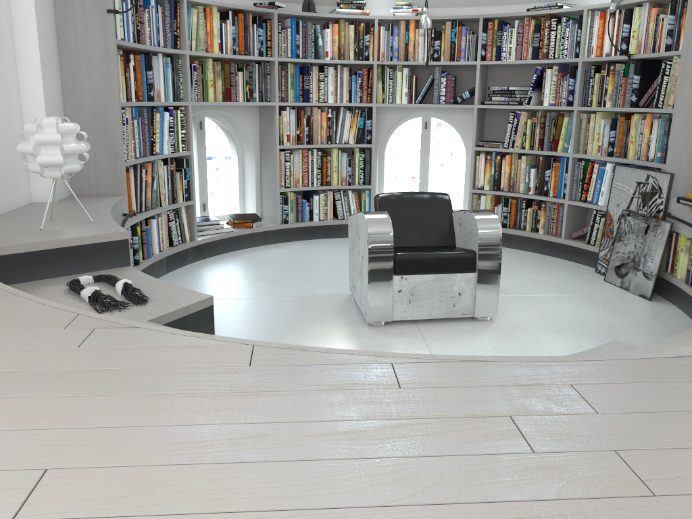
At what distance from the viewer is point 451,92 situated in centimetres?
549

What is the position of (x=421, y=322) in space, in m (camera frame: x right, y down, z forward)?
(0.46, 0.49, 3.66)

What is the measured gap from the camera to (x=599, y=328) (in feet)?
11.8

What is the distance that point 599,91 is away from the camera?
4747 mm

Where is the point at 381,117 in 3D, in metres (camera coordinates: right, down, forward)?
(0.35, -1.23, 5.96)

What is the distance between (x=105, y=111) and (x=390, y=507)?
3.44 meters

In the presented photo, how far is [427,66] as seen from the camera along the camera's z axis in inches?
228

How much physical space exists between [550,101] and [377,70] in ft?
5.18

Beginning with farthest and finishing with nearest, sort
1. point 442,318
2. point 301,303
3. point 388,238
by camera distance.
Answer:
point 301,303 > point 442,318 > point 388,238

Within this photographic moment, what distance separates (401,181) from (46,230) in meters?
28.3

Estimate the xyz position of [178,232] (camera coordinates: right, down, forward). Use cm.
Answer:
(-132, -7, 473)

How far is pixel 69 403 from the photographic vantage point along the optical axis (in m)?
1.25

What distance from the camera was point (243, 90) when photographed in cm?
516

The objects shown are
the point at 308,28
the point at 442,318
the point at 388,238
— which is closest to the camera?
the point at 388,238

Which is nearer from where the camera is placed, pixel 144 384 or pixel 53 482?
pixel 53 482

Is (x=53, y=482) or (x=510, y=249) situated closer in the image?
(x=53, y=482)

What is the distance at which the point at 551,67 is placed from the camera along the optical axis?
16.9 ft

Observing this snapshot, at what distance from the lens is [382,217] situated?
352cm

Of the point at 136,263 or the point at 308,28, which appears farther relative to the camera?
the point at 308,28

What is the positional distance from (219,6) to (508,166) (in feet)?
9.27

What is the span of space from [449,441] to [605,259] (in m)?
3.98

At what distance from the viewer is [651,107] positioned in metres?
4.45

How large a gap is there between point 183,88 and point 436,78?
90.0 inches
